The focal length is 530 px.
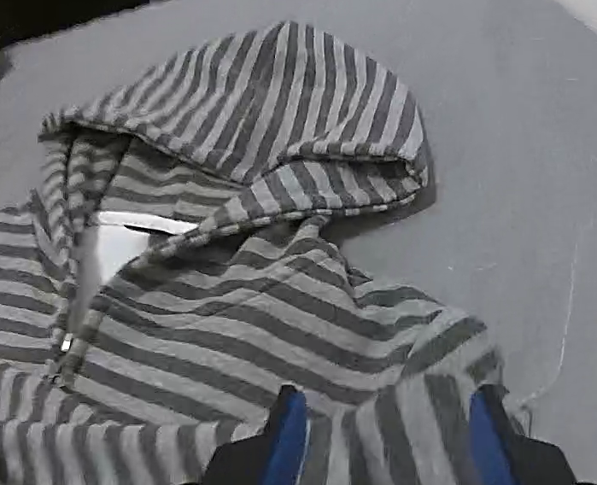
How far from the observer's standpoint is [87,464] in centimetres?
22.0

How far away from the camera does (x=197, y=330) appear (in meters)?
0.262

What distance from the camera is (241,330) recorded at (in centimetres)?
25.5

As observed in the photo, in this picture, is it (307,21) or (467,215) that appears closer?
(467,215)

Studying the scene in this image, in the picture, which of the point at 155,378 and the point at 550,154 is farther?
the point at 550,154

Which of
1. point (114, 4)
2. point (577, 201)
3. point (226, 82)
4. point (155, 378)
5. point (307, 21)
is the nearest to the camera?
point (155, 378)

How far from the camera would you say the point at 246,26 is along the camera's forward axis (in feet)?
1.782

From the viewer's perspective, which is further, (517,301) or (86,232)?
(86,232)

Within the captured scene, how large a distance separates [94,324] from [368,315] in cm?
14.4

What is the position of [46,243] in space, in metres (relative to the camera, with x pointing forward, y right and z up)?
(0.330, -0.172, 0.001)

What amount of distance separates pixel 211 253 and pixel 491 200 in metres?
0.166

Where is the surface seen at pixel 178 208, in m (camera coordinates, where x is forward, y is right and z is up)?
(0.333, -0.077, 0.022)

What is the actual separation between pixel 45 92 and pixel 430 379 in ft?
1.666

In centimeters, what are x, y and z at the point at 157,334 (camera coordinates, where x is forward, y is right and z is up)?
(26.8, -7.5, -4.7)

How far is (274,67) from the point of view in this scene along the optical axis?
0.414m

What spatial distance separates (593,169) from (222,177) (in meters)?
0.244

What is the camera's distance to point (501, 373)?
0.739 feet

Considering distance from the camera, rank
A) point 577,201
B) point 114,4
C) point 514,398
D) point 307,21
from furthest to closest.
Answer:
1. point 114,4
2. point 307,21
3. point 577,201
4. point 514,398

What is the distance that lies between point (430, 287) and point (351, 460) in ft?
0.352

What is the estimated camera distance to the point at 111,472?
21.6cm

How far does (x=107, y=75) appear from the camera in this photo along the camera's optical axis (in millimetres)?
514

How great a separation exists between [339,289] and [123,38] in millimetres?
486

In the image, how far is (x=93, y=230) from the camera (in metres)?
0.322
